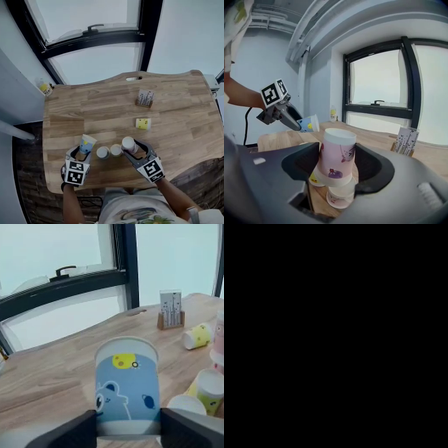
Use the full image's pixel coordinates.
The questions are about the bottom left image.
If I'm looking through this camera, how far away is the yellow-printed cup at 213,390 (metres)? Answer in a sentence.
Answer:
From the lens, the yellow-printed cup at 213,390 is about 0.17 m away.
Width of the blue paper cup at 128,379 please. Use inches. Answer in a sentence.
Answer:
The blue paper cup at 128,379 has a width of 2 in.
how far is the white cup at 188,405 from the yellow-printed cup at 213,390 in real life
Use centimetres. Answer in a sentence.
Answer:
The white cup at 188,405 lies at a distance from the yellow-printed cup at 213,390 of about 5 cm.
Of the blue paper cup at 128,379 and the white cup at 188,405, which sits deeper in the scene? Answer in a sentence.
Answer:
Looking at the blue paper cup at 128,379 and the white cup at 188,405, the one further back is the white cup.
